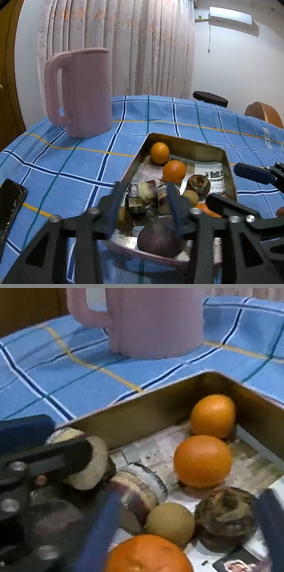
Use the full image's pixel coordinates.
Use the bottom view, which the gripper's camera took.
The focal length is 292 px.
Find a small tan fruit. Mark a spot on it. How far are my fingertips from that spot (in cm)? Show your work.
Where the fingertips would meet: at (187, 501), depth ≈ 12.9 cm
Small tan fruit: at (171, 524), depth ≈ 15.2 cm
Ahead = object depth - fingertip depth = 15.2 - 12.9 = 2.3 cm
Right of the fingertips ≈ -0.9 cm
Down from the fingertips ≈ 1.9 cm
Total distance = sqrt(ahead^2 + right^2 + down^2) = sqrt(2.3^2 + (-0.9)^2 + 1.9^2) = 3.1 cm
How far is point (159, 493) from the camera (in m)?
0.170
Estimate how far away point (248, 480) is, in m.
0.206
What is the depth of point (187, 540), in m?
0.155
